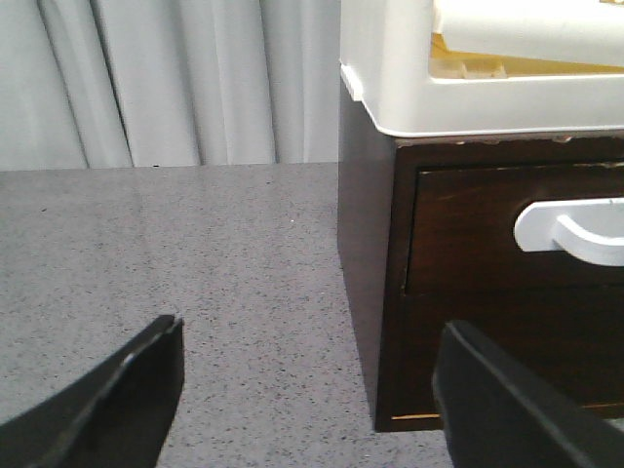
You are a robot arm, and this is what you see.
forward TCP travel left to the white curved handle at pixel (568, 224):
138 millimeters
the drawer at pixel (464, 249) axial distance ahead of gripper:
152 millimeters
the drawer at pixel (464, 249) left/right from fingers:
Right: 89 millimeters
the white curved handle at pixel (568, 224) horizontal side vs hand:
Right
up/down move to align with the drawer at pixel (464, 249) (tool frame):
Down: 43 millimeters
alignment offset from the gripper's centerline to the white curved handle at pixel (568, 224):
Right: 137 millimeters and down: 23 millimeters
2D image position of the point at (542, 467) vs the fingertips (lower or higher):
Lower
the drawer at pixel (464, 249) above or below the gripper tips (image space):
Above
